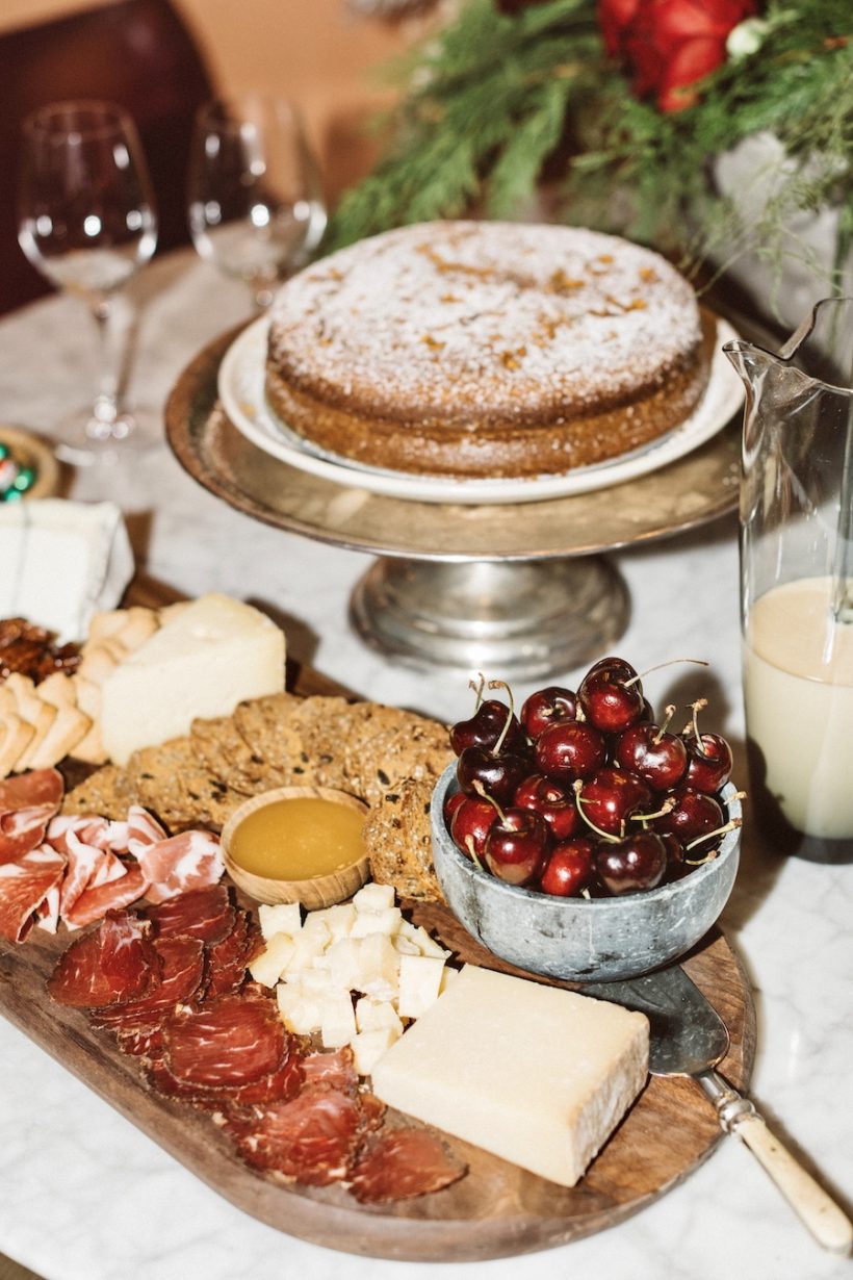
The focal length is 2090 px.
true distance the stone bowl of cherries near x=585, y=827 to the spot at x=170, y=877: 199 mm.
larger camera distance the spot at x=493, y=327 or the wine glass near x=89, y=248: The wine glass near x=89, y=248.
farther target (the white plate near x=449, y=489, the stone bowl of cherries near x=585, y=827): The white plate.
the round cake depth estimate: 1020 mm.
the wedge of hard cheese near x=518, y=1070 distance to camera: 800 mm.
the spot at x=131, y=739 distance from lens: 1000 mm.
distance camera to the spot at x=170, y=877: 929 mm.
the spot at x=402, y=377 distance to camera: 1014 mm.
